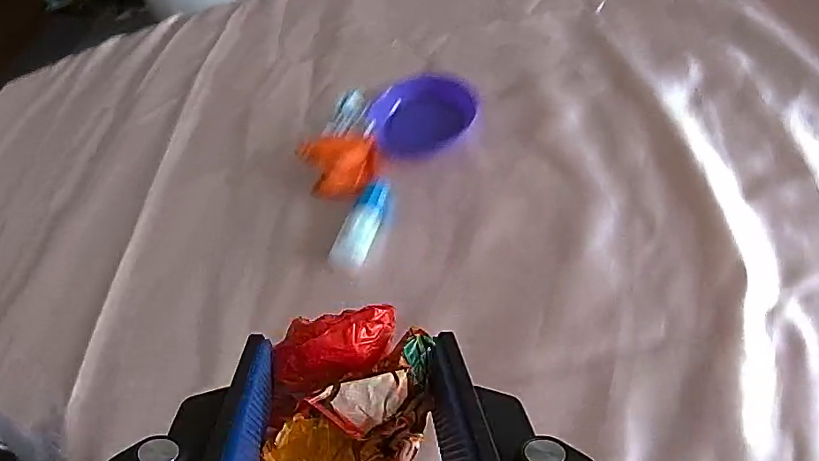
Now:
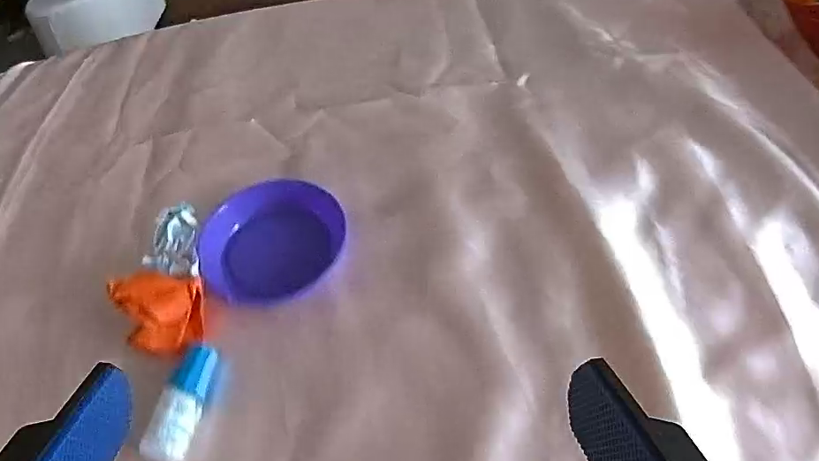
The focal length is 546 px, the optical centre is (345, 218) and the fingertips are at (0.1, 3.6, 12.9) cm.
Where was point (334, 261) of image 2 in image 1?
[468, 125]
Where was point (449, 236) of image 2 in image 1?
[551, 110]
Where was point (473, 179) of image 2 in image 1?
[568, 73]
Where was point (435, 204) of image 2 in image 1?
[539, 90]
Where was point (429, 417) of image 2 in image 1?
[545, 224]
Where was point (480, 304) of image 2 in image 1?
[577, 152]
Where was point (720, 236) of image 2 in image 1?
[753, 110]
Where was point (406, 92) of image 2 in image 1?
[511, 18]
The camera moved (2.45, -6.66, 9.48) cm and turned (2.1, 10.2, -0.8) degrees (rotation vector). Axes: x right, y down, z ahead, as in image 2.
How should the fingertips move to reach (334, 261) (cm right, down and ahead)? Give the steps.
Match in image 1: (468, 125)
Lens distortion: small
Corrected for the turn = (468, 125) rotated by (-2.1, -10.2, 0.8) degrees = (370, 148)
Disparity in y = 148 - 261 = -113 px
Pixels from centre = 148 - 218 = -70 px
Depth = (focal length * move down - pixels from centre * move ahead) / disparity = (546 * (-6.66) - (-70) * 9.48) / (-113) = (-3636.36 - (-663.6)) / (-113) = -2972.76 / (-113) = 26.3 cm
Right of the camera = (x - centre x) * depth / focal length = (334 - 345) * 26.3 / 546 = -0.5 cm
Down from the camera = (y - centre y) * depth / focal length = (261 - 218) * 26.3 / 546 = 2.1 cm
Offset = (right, down, depth) - fingertips = (-0.5, 2.1, 26.3) - (0.1, 3.6, 12.9) = (-0.6, -1.5, 13.4) cm
Between the fingers? no
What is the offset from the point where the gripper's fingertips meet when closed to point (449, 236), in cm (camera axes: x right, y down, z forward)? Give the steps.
Match in image 1: (551, 110)
Lens distortion: too large to triangulate
Depth: about 26.7 cm
Right of the camera = (x - centre x) * depth / focal length = (449 - 345) * 26.7 / 546 = 5.1 cm
Down from the camera = (y - centre y) * depth / focal length = (236 - 218) * 26.7 / 546 = 0.9 cm
Offset = (right, down, depth) - fingertips = (5.1, 0.9, 26.7) - (0.1, 3.6, 12.9) = (5.0, -2.7, 13.8) cm
Between the fingers? no
